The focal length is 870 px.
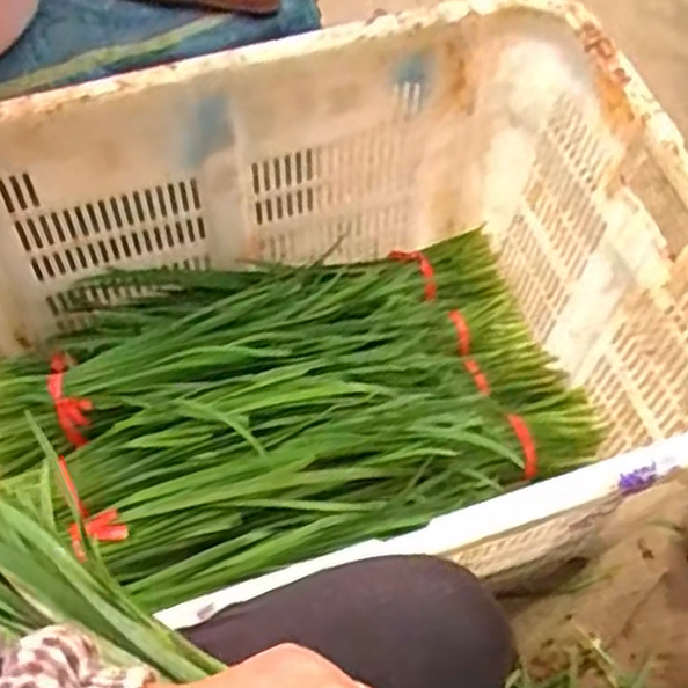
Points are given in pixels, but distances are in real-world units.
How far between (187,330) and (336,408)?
0.555 feet

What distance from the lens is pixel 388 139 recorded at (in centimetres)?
91.1

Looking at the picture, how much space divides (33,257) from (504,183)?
498 millimetres

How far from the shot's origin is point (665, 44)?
4.473ft

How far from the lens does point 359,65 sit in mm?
822

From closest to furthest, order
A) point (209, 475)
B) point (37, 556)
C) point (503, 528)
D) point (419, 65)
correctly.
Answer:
point (37, 556)
point (503, 528)
point (209, 475)
point (419, 65)

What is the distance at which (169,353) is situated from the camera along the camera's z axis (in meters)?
0.82

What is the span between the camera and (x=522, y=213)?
1.00 m

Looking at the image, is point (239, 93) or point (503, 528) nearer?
point (503, 528)

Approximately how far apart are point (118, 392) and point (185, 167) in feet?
0.71

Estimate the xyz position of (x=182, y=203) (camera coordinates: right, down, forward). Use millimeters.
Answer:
(-156, -129, 872)

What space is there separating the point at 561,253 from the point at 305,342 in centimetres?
29.5

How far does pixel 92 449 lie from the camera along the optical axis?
0.78 meters

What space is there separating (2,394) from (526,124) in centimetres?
58.0

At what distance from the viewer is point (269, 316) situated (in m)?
0.85

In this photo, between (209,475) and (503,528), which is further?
(209,475)

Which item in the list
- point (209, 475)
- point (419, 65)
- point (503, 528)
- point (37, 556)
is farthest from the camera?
point (419, 65)

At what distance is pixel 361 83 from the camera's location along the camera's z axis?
84.1 cm

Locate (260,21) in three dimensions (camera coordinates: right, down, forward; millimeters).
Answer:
(-81, -300, 896)

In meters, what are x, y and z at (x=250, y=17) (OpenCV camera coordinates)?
(-0.090, -0.303, 0.894)

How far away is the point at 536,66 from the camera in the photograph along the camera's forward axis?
87.9 cm

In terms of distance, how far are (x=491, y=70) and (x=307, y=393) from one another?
0.35 metres
